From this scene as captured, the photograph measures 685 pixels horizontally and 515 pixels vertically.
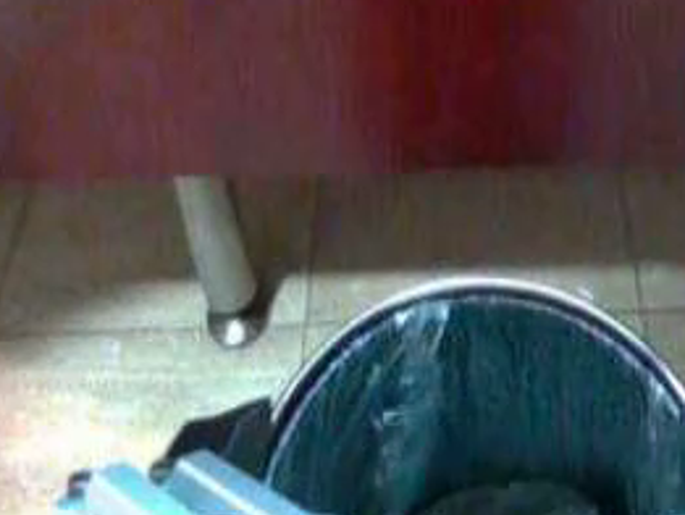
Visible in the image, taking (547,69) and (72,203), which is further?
(72,203)

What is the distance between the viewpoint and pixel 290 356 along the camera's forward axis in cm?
78.2

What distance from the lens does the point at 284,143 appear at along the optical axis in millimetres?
597

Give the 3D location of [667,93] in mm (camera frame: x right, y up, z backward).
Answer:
(214, 81, -540)

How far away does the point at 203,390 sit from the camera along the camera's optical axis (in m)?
0.78

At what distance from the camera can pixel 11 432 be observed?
787 mm

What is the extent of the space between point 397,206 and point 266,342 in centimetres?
16.6

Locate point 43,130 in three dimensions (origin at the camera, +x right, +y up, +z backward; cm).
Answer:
(-20.5, 6.7, -60.8)

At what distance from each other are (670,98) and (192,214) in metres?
0.38

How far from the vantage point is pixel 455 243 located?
81.7 centimetres

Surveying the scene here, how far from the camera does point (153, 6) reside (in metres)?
0.54

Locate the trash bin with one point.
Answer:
[471, 382]

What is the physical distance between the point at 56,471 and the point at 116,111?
282 millimetres

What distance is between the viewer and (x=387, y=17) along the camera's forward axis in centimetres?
52.4

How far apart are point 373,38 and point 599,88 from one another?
0.492 ft

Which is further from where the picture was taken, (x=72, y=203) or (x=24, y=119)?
(x=72, y=203)

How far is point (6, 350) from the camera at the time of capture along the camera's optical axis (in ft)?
2.74
